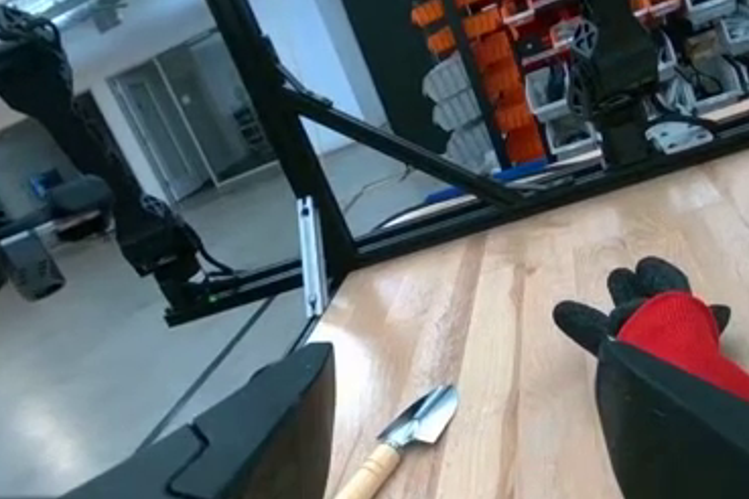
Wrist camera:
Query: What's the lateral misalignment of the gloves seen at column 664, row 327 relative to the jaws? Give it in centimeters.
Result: Probably 12.0 centimeters right.
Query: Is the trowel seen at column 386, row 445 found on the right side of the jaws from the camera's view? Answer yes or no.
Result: No
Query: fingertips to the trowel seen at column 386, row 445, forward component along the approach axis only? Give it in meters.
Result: 0.256 meters or so.
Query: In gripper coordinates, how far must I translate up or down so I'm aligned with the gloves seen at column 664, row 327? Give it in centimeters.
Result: Go 9.2 centimeters down.
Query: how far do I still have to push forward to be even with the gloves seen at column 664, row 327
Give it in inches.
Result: The gloves seen at column 664, row 327 is 7.7 inches ahead.
